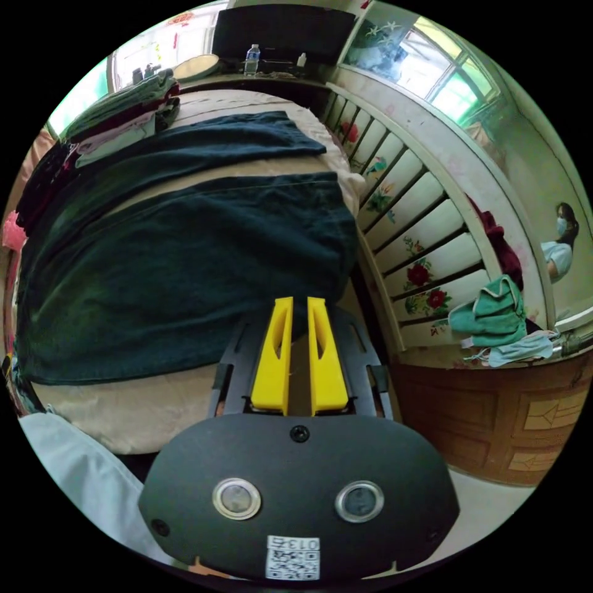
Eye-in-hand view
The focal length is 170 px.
Report the depth value at the surface at <256, 282>. Roughly is fine.
Answer: 9 in
How far from the camera would you say the painted footboard at <426, 247> is? Roughly is fine.
Answer: 22 in
How far from the camera would you say the surface at <425, 397> is? Roughly is fine.
Answer: 32 in
Tell me how far it is between the surface at <438, 355> and the painted footboard at <426, 247>. Roughly is fine.
Answer: 20 in
Quick one: depth of the surface at <142, 292>? Roughly is fine.
Answer: 7 in
